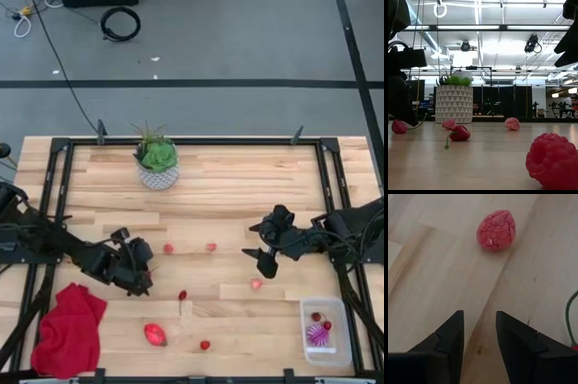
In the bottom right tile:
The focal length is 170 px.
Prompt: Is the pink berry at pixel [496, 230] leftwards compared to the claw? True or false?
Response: false

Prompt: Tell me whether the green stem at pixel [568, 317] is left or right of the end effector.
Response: right

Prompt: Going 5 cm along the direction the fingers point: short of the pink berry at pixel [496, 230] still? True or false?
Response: false

